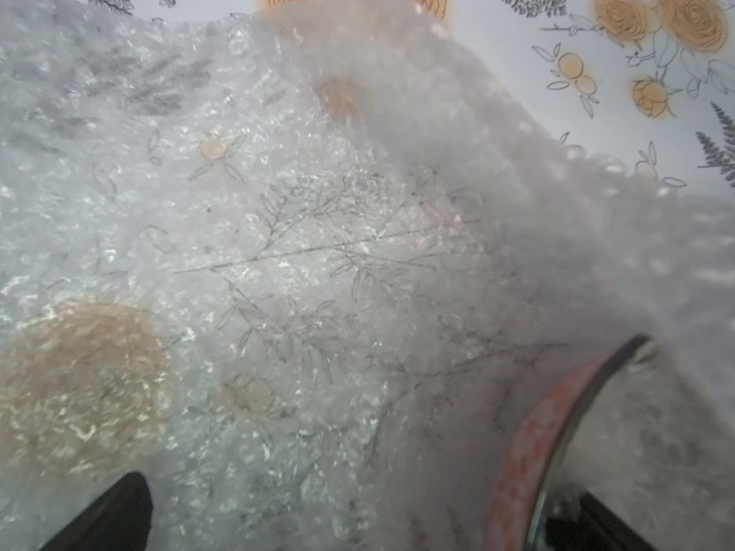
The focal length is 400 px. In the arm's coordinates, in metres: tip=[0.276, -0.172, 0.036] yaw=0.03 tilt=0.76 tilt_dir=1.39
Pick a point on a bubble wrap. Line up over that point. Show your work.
Bubble wrap: pixel (239, 259)
Where the gripper would land: (323, 468)
Gap right in the image ≈ -0.027 m
Gap up in the image ≈ 0.058 m
Image right, in the arm's axes = (cos(yaw), sin(yaw)) = (cos(0.03), sin(0.03)) = (1.000, 0.030)
Image up, in the arm's axes = (-sin(yaw), cos(yaw)) = (-0.030, 1.000)
Move = gap right × image right + gap up × image up = -0.027 × (1.000, 0.030) + 0.058 × (-0.030, 1.000) = (-0.029, 0.057) m
Target = tip + move = (0.276, -0.172) + (-0.029, 0.057) = (0.247, -0.115) m
Length of the move = √((-0.029)² + 0.057²) = 0.064 m
Lined up to begin with (within 0.02 m)? 0.064 ≥ 0.02, so no
